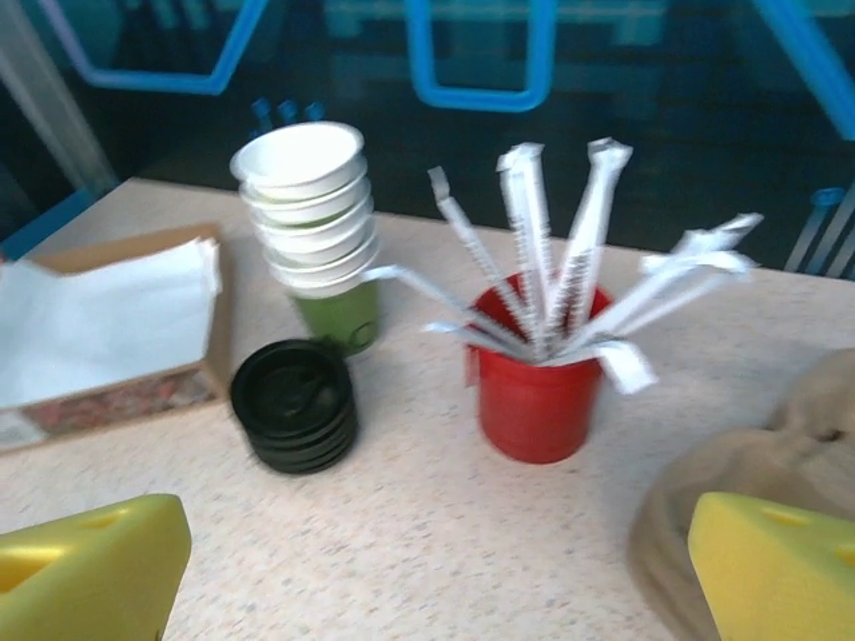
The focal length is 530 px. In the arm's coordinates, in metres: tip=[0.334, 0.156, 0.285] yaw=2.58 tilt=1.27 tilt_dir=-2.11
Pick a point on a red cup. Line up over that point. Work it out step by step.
Red cup: pixel (535, 387)
Going straight down, the gripper lands: below the picture
Offset right in the picture ≈ 0.052 m
Offset up in the picture ≈ 0.171 m
Picture right, in the arm's axes = (cos(yaw), sin(yaw)) = (cos(2.58), sin(2.58)) = (-0.846, 0.533)
Picture up, in the arm's axes = (-sin(yaw), cos(yaw)) = (-0.533, -0.846)
Move = offset right × picture right + offset up × picture up = 0.052 × (-0.846, 0.533) + 0.171 × (-0.533, -0.846) = (-0.135, -0.117) m
Goal = tip + move = (0.334, 0.156) + (-0.135, -0.117) = (0.199, 0.039) m
Distance to move = √((-0.135)² + (-0.117)²) = 0.179 m
Lined up already (within 0.02 m)? 0.179 ≥ 0.02, so no
